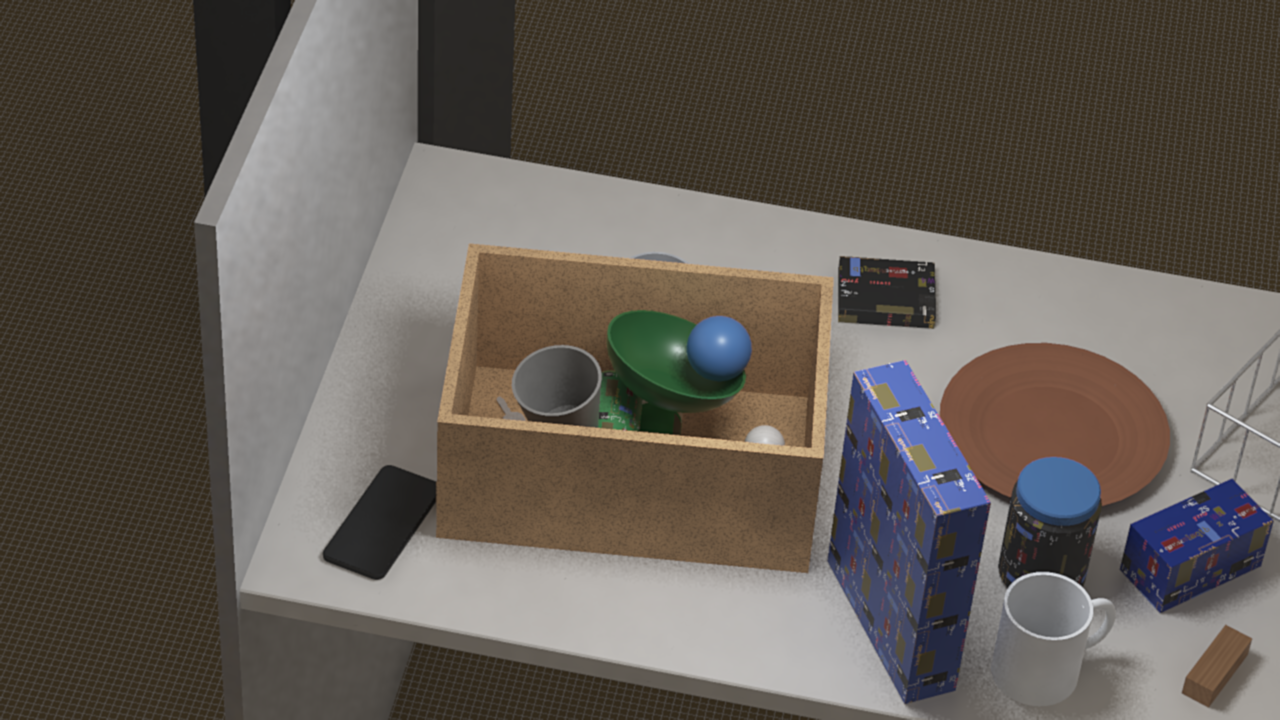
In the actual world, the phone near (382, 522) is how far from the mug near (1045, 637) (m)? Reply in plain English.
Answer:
They're about 0.68 m apart.
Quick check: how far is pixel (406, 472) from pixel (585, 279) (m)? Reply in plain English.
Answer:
Roughly 0.27 m in a straight line.
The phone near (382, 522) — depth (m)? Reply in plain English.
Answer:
Its depth is about 3.28 m.
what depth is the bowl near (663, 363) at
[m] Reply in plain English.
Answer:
Estimated at 3.34 m.
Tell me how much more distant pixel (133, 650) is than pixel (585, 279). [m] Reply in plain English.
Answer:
0.96 m more distance.
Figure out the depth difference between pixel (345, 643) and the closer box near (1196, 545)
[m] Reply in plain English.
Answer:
Around 0.61 m, I think.
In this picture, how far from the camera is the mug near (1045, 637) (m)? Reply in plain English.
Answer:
3.10 m, roughly.
